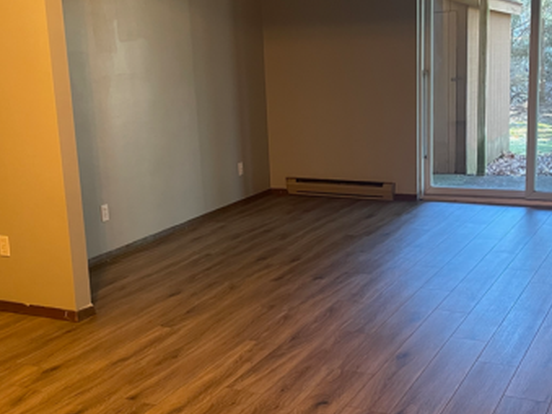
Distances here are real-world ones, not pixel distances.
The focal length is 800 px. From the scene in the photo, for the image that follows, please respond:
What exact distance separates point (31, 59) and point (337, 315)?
1.98m

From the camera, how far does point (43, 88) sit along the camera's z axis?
3.94 meters

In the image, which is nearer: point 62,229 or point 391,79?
point 62,229

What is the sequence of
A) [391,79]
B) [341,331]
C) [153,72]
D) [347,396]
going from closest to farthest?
1. [347,396]
2. [341,331]
3. [153,72]
4. [391,79]

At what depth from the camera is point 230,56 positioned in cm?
679

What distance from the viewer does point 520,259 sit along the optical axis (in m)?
4.96

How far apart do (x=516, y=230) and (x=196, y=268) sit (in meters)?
2.34

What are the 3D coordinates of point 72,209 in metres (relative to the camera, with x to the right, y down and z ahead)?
(-1.05, 0.01, 4.08)

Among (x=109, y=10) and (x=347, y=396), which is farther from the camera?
(x=109, y=10)

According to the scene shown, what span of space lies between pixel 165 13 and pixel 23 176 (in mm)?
2195

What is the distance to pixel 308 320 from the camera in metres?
3.99

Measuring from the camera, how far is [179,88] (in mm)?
6062

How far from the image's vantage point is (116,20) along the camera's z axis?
5.30 metres

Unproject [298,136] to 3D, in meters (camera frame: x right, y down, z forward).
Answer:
(0.21, -0.65, 7.39)

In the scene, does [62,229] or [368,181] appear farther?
[368,181]

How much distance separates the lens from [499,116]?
680cm

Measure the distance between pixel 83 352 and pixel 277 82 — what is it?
13.9 ft

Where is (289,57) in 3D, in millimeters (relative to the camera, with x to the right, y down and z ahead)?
(116, -1353, 7305)

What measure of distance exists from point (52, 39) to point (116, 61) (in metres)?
1.44

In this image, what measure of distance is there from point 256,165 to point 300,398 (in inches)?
173

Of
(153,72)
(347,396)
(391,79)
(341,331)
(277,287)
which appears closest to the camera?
(347,396)

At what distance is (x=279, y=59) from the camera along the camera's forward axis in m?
7.35

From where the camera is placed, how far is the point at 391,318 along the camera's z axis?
3.96 metres
